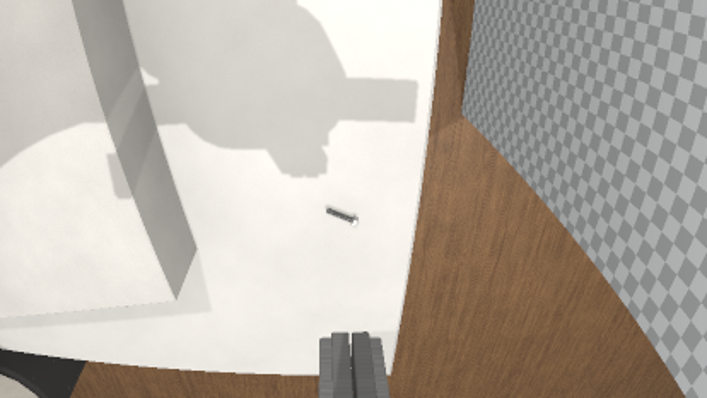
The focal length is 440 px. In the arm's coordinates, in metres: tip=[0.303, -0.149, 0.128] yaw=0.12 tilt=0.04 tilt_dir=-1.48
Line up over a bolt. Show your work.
Bolt: pixel (342, 216)
Going straight down, the gripper lands at: (341, 219)
Error right in the image ≈ 0.000 m
Error up in the image ≈ 0.004 m
Image right, in the arm's axes = (cos(yaw), sin(yaw)) = (cos(0.12), sin(0.12)) = (0.993, 0.120)
Image up, in the arm's axes = (-sin(yaw), cos(yaw)) = (-0.120, 0.993)
Move = error right × image right + error up × image up = 0.000 × (0.993, 0.120) + 0.004 × (-0.120, 0.993) = (0.000, 0.004) m
Goal = tip + move = (0.303, -0.149) + (0.000, 0.004) = (0.303, -0.145) m
Distance to move = √(0.000² + 0.004²) = 0.004 m
Lined up to begin with (within 0.02 m)? 0.004 < 0.02, so yes
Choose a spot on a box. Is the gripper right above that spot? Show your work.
Box: pixel (4, 105)
Going straight down, the gripper lands at: (341, 219)
Error right in the image ≈ -0.146 m
Error up in the image ≈ 0.085 m
Image right, in the arm's axes = (cos(yaw), sin(yaw)) = (cos(0.12), sin(0.12)) = (0.993, 0.120)
Image up, in the arm's axes = (-sin(yaw), cos(yaw)) = (-0.120, 0.993)
Move = error right × image right + error up × image up = -0.146 × (0.993, 0.120) + 0.085 × (-0.120, 0.993) = (-0.155, 0.067) m
Goal = tip + move = (0.303, -0.149) + (-0.155, 0.067) = (0.148, -0.082) m
Distance to move = √((-0.155)² + 0.067²) = 0.169 m
Lined up (within 0.02 m)? 0.169 ≥ 0.02, so no
